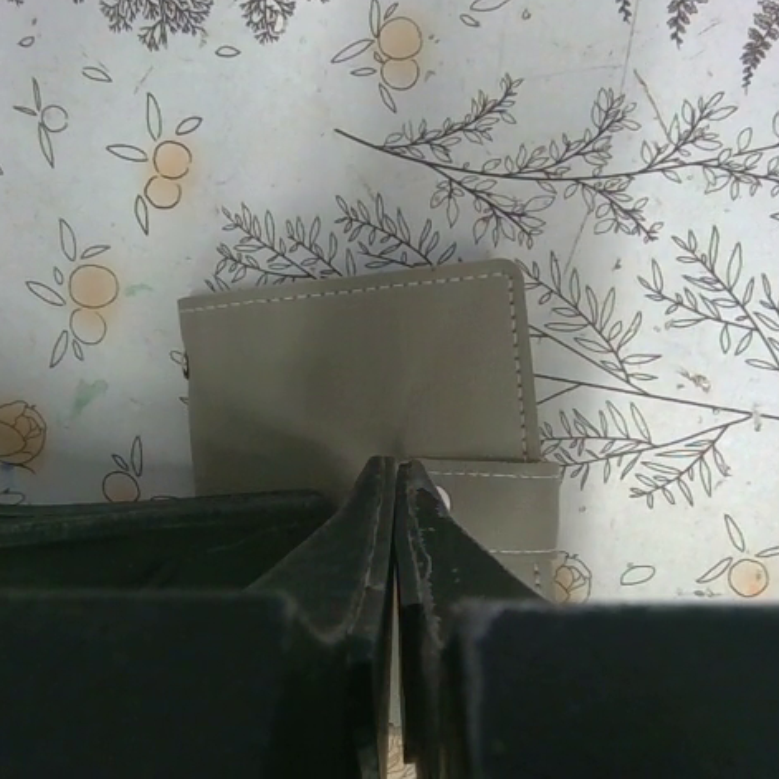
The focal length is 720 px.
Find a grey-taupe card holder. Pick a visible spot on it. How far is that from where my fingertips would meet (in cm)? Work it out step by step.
Where the fingertips would meet: at (396, 478), depth ≈ 14.9 cm
Grey-taupe card holder: at (351, 369), depth ≈ 16.2 cm
Ahead = object depth − fingertip depth = 16.2 − 14.9 = 1.3 cm
Right of the fingertips ≈ -1.0 cm
Down from the fingertips ≈ -2.3 cm
Straight-line distance = √(ahead² + right² + down²) = √(1.3² + (-1.0)² + (-2.3)²) = 2.8 cm
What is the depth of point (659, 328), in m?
0.164
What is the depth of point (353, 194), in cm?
16.8
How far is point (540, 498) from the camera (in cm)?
16.6
